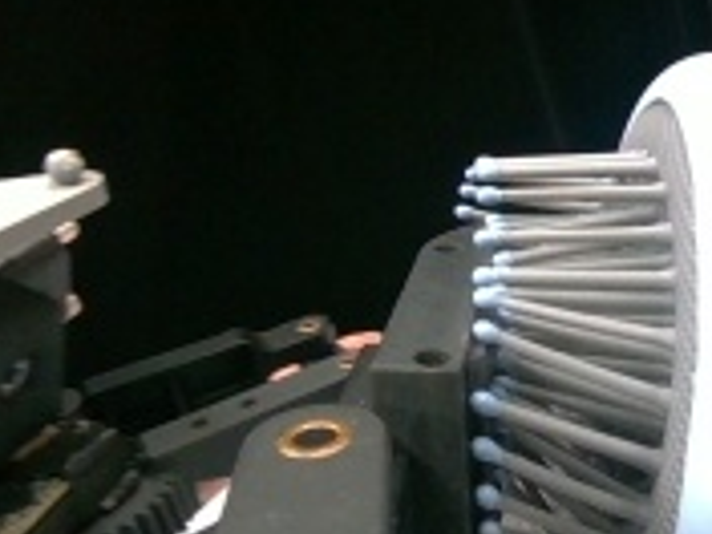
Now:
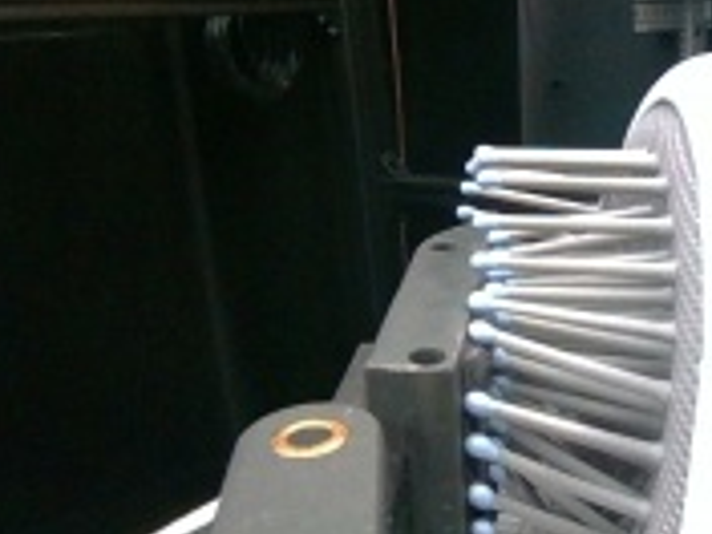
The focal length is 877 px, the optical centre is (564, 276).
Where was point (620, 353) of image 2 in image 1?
moved
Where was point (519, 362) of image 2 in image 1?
moved
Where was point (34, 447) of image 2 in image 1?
[421, 222]
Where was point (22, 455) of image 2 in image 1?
[413, 229]
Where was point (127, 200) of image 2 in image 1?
out of view
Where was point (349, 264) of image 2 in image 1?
[660, 28]
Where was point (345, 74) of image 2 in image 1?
out of view
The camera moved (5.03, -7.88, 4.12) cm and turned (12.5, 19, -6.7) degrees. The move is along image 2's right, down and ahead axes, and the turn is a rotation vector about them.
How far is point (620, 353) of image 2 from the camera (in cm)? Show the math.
Same point in image 1: it moved, so can't triangulate
Depth ≈ 8.8 cm
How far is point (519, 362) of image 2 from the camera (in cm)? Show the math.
Same point in image 1: it moved, so can't triangulate
Depth ≈ 8.7 cm
